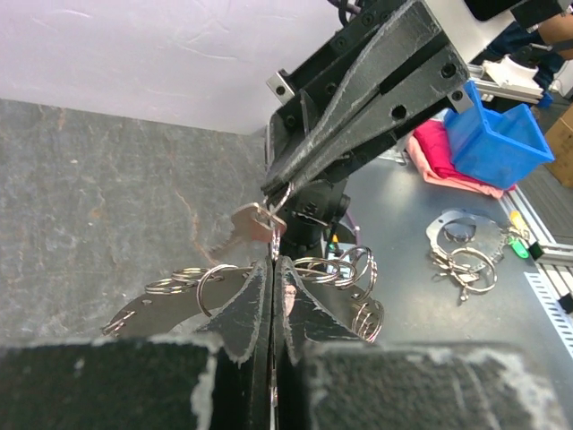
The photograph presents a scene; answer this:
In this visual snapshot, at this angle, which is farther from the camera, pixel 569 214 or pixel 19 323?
pixel 569 214

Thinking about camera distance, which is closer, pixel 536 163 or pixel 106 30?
pixel 106 30

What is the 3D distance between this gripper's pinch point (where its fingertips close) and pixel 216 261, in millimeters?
428

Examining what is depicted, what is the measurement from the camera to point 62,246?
1.707ft

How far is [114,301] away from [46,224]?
165 millimetres

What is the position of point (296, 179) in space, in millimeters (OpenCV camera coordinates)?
(5, -16, 175)

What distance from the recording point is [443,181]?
82.2cm

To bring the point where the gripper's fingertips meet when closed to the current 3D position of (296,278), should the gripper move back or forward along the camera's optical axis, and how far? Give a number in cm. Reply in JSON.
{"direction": "back", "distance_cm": 2.8}

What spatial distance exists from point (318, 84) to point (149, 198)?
0.465m

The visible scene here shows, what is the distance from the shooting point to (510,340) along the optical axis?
0.588m

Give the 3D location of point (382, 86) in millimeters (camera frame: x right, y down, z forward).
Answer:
(49, -66, 198)

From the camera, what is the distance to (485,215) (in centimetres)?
78.9

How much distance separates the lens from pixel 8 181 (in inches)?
22.67

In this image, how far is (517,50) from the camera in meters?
1.238

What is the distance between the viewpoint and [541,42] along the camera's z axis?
1.190 metres

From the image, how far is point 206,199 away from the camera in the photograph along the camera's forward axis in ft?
2.122

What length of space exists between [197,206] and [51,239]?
214mm

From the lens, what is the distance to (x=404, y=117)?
0.655 feet

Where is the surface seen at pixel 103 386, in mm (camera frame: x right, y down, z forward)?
(-15, 14, 31)

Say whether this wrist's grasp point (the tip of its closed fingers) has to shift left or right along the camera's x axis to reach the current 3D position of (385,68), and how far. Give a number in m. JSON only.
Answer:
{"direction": "right", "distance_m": 0.054}

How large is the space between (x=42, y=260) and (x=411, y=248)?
0.567 metres

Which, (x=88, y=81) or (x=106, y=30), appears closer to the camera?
(x=106, y=30)

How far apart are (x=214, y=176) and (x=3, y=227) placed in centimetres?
32.4

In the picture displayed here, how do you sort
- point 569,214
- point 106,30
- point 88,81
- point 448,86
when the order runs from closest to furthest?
1. point 448,86
2. point 106,30
3. point 88,81
4. point 569,214

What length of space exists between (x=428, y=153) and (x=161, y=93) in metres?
0.571

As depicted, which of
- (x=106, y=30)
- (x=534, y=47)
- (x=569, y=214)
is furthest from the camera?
(x=569, y=214)

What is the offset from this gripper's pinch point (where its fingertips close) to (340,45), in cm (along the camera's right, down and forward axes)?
(3.5, -11.3, 6.5)
